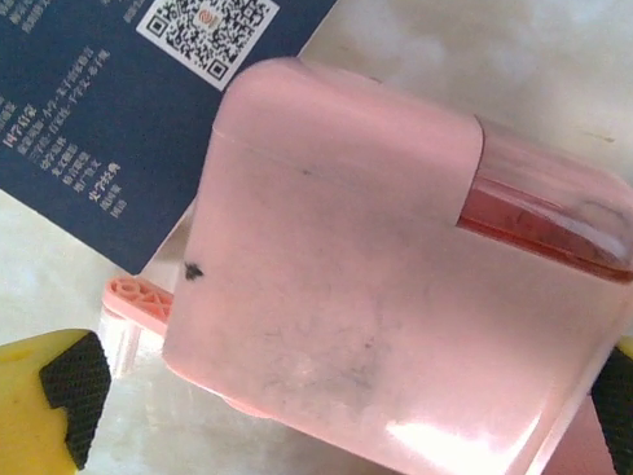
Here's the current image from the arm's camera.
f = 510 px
After turning the picture upside down, would the pink box-shaped sharpener end up nearer the top edge than the dark blue book?
A: no B: yes
B: yes
If the dark blue book were slid right in the camera's view with the gripper held still, would the two get closer?
A: yes B: no
A: yes
Is the pink box-shaped sharpener's pixel column index in the image higher than the dark blue book's?
A: yes B: no
A: yes
